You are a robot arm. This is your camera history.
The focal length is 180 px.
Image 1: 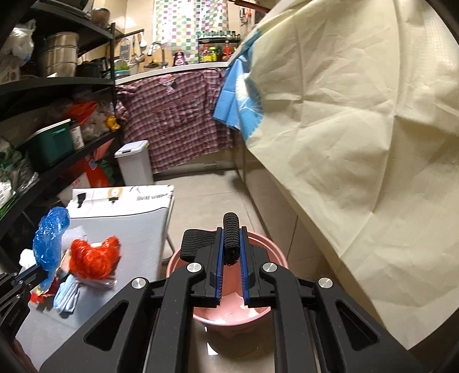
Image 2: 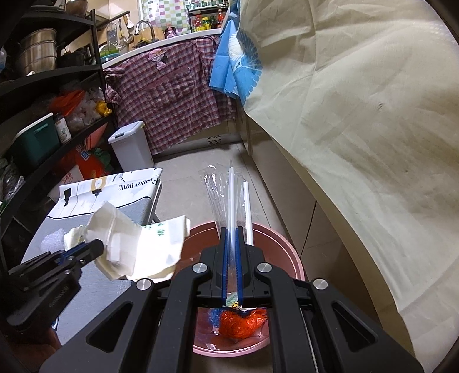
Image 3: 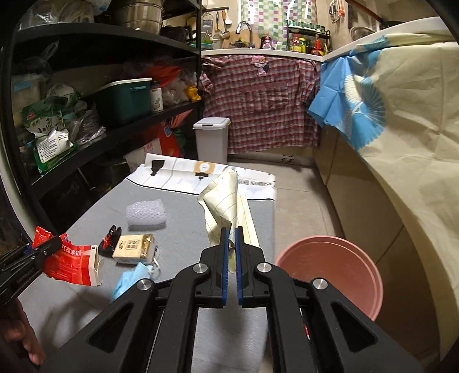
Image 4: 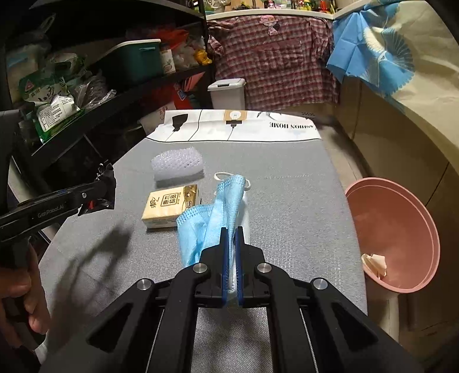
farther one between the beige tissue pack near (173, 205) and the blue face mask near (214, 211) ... The beige tissue pack.
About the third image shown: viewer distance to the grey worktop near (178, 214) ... 15 in.
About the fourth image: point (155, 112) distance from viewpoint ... 24 in.
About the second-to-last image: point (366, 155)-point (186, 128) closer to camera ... Point (366, 155).
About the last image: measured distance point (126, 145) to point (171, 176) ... 18 in.
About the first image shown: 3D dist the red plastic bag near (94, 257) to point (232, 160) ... 49 in.
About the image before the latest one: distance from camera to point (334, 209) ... 34 in.
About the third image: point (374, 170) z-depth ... 13 in.
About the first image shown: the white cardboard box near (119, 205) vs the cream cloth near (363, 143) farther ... The white cardboard box.
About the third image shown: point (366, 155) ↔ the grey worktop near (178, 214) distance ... 20 in.
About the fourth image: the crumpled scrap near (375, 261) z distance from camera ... 13 in.
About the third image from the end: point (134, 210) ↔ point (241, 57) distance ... 19 in.
